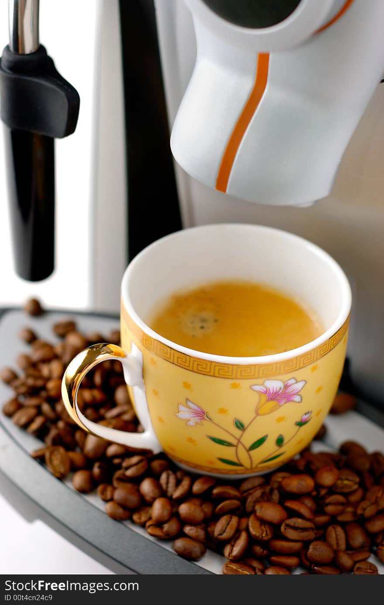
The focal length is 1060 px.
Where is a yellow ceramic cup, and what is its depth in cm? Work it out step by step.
Position in the image: (212, 384)
Opposite edges: (142, 447), (316, 246)
Apparent span = sqrt((316 - 142)**2 + (447 - 246)**2) = 266 px
True span ~ 8.4 cm
Distance = focal length * true span / apparent span = 1060 * 8.4 / 266 = 33.5 cm
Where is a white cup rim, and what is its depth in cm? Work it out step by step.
Position in the image: (235, 358)
Opposite edges: (123, 295), (349, 302)
Apparent span = sqrt((349 - 123)**2 + (302 - 295)**2) = 226 px
True span ~ 7.0 cm
Distance = focal length * true span / apparent span = 1060 * 7.0 / 226 = 32.8 cm
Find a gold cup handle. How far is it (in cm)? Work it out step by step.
Position in the image: (130, 380)
Opposite edges: (84, 350), (154, 452)
Apparent span = sqrt((154 - 84)**2 + (452 - 350)**2) = 124 px
True span ~ 3.9 cm
Distance = focal length * true span / apparent span = 1060 * 3.9 / 124 = 33.3 cm
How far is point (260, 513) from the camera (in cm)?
33.2
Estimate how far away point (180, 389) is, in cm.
32.3
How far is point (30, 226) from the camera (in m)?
0.349
